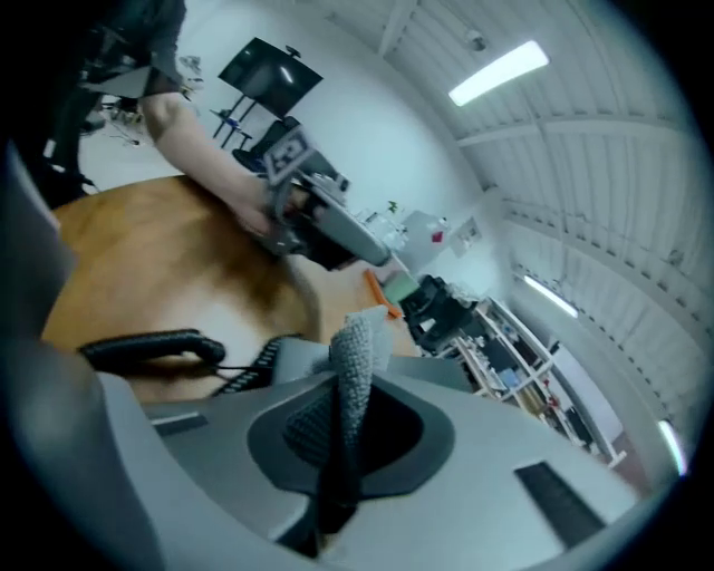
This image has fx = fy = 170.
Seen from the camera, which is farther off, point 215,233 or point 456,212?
Looks like point 456,212.

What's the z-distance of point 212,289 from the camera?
Somewhere near 4.6 inches.

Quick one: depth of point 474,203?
I'd estimate 88.6 inches.

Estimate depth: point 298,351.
It's about 4.4 inches away.

